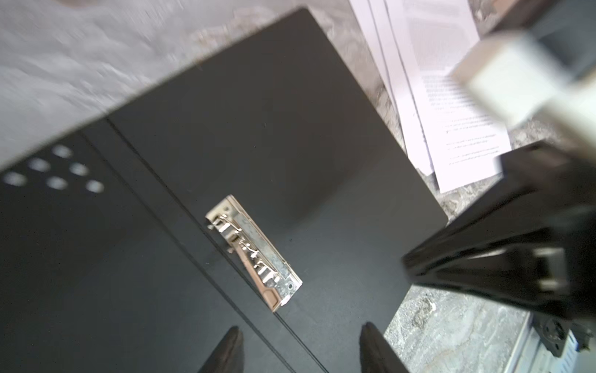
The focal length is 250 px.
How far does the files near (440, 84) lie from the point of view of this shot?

37.1 centimeters.

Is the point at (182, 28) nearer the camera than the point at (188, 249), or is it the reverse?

The point at (188, 249).

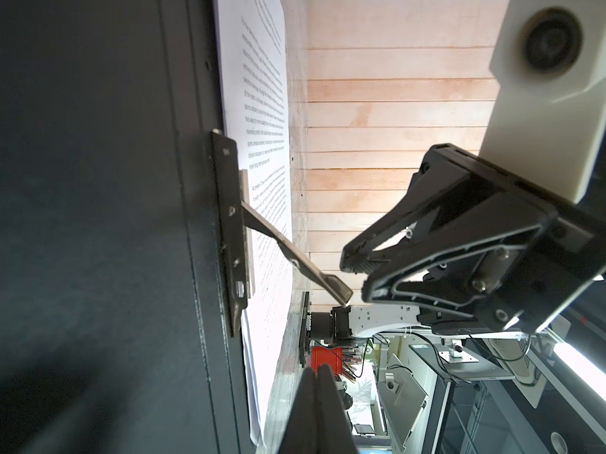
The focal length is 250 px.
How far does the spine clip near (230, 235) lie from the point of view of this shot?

12.3 centimeters.

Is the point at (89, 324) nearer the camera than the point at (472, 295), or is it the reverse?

The point at (89, 324).

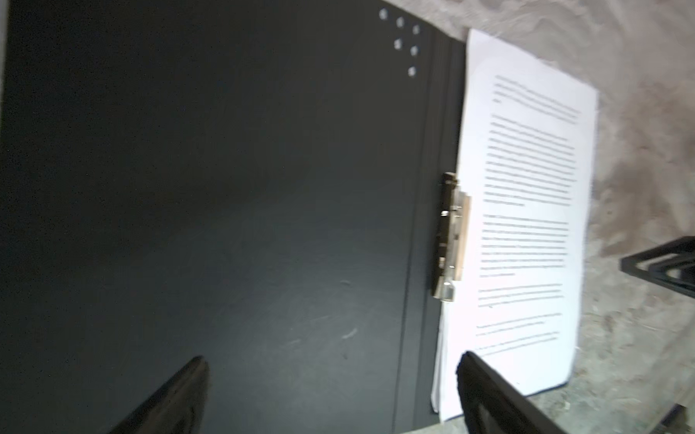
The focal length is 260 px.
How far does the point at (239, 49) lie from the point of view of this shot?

15.1 centimeters.

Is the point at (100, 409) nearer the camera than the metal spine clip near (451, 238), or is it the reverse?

The point at (100, 409).

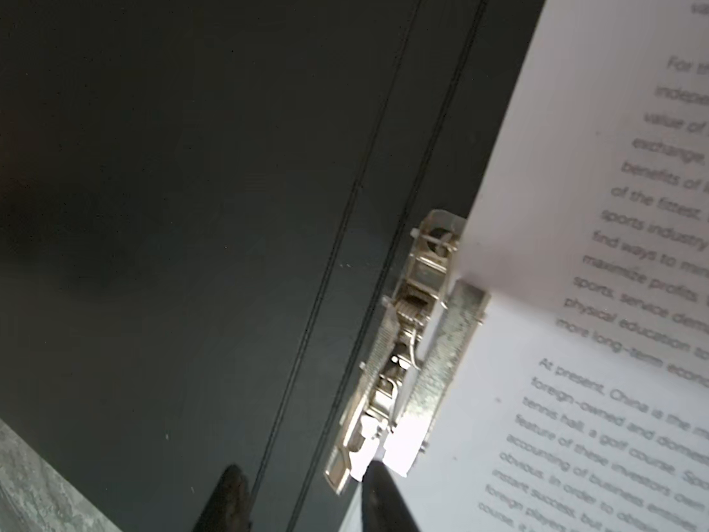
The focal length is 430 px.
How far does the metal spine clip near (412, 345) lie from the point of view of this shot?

15.5 centimeters.

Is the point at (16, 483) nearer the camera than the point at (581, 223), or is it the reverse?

The point at (581, 223).

